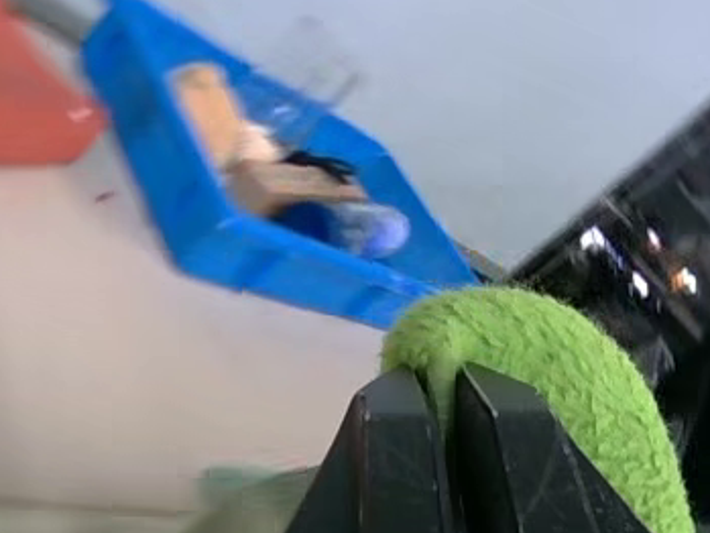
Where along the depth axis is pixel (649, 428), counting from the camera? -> 11.0 centimeters
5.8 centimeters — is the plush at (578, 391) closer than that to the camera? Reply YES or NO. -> NO
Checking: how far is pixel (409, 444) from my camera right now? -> 7.3 centimeters
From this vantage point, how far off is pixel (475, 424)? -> 8.3 centimeters
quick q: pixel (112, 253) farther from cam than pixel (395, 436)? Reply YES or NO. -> YES
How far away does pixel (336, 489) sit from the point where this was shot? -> 7.0 centimeters
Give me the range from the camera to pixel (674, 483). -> 11.0 centimeters
